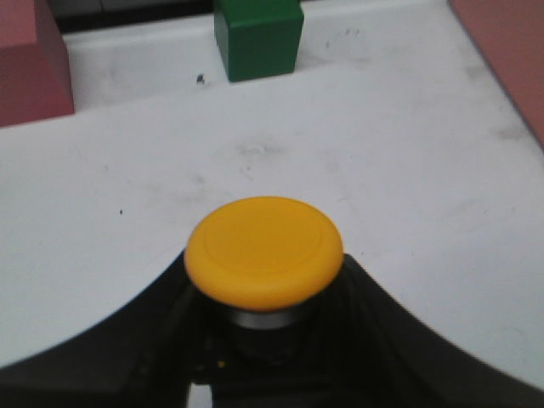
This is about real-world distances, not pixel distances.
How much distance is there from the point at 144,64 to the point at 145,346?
0.861ft

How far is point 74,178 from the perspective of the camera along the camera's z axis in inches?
9.87

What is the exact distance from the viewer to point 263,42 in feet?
0.879

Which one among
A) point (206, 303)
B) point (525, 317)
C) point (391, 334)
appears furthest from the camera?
point (525, 317)

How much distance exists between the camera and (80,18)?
0.998 ft

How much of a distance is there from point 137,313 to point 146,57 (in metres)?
0.254

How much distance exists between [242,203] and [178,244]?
0.135 metres

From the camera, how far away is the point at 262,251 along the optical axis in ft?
0.322

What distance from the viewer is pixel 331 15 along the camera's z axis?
0.337 m

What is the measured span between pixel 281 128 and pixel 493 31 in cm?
17.3

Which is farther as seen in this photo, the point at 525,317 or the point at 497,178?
the point at 497,178

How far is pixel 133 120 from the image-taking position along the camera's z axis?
274mm

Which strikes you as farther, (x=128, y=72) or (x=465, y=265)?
(x=128, y=72)

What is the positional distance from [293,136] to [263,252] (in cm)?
18.9

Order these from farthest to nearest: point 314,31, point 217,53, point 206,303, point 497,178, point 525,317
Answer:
point 314,31 → point 217,53 → point 497,178 → point 525,317 → point 206,303

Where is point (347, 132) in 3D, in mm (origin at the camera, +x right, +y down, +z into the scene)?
(51, -36, 285)

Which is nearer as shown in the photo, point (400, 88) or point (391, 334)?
point (391, 334)

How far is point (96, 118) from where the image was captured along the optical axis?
272 millimetres

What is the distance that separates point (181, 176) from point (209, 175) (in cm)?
1.7

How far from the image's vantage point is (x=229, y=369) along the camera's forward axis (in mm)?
107

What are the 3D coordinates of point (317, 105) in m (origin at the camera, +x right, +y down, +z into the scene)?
(0.032, -0.056, 0.294)

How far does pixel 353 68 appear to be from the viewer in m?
0.314

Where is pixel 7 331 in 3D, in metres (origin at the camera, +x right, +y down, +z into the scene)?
(-0.131, 0.072, 0.207)
